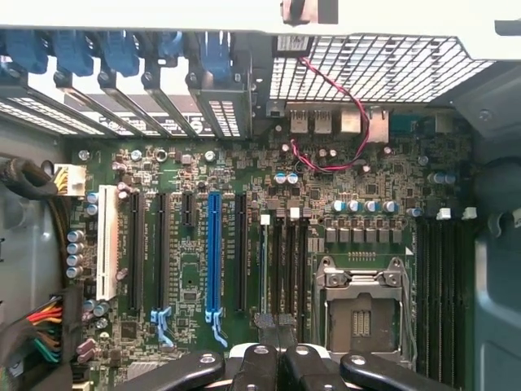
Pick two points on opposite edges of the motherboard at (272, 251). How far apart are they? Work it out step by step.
Actual size ~ 29.8 cm
Edges: (70, 255), (450, 248)
Size in the image = sqrt((450 - 70)**2 + (255 - 248)**2) = 380 px
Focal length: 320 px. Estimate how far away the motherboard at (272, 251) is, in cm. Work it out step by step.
Distance from the camera = focal length * actual size / size in the image = 320 * 29.8 / 380 = 25.1 cm
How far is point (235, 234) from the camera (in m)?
0.248
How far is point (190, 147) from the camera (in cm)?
25.5
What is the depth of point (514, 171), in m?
0.216
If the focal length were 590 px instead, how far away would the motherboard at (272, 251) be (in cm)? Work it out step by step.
Distance from the camera = focal length * actual size / size in the image = 590 * 29.8 / 380 = 46.3 cm
